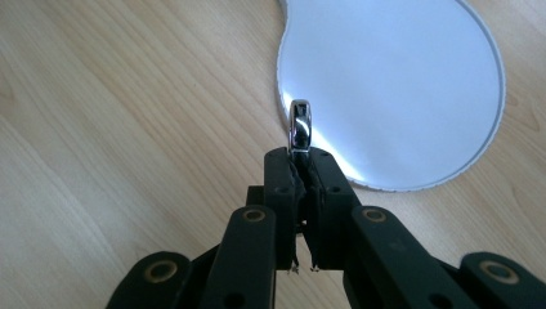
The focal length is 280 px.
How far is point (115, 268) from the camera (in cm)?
19.0
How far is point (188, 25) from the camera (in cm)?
21.5
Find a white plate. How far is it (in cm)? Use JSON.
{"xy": [392, 63], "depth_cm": 20.5}
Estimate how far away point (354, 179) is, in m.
0.19
